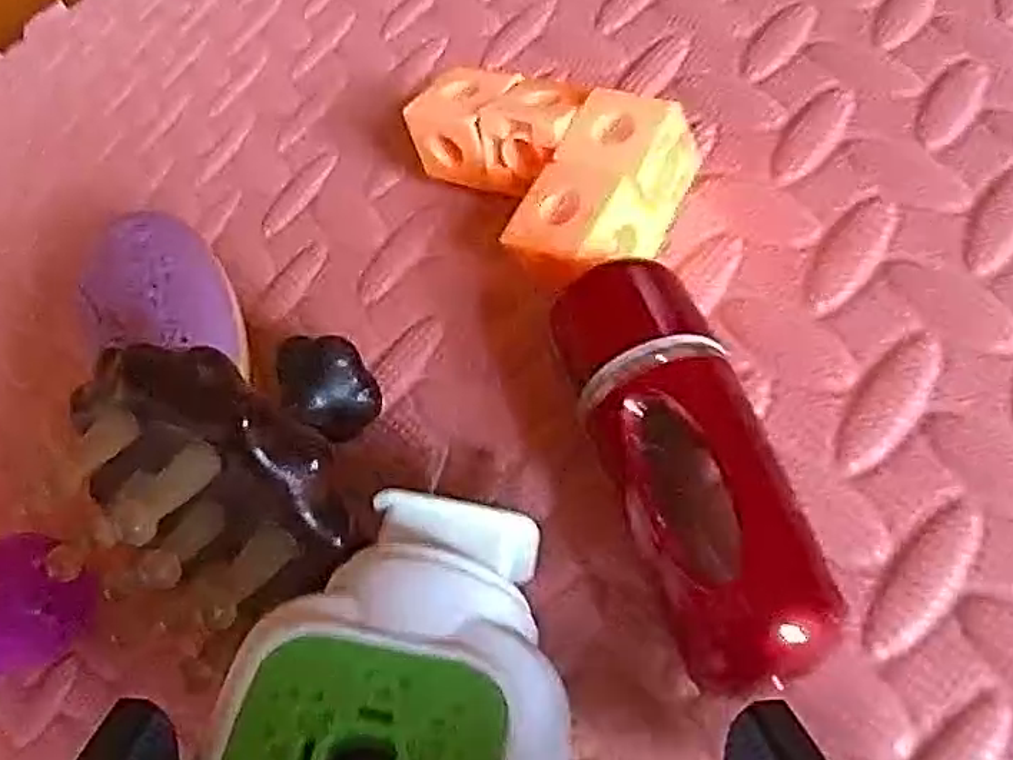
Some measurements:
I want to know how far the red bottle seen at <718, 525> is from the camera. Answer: 0.119 m from the camera.
